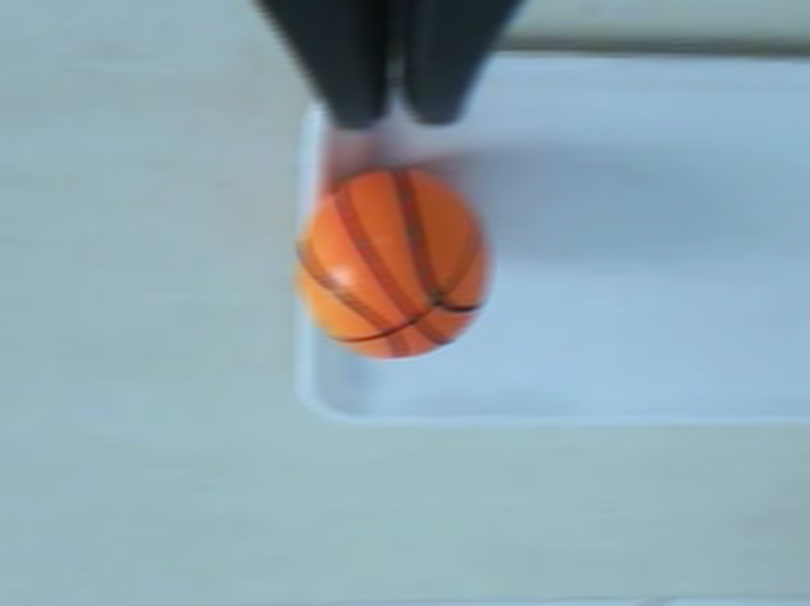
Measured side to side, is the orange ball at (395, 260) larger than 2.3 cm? yes
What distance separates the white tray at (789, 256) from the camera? 43.8 cm
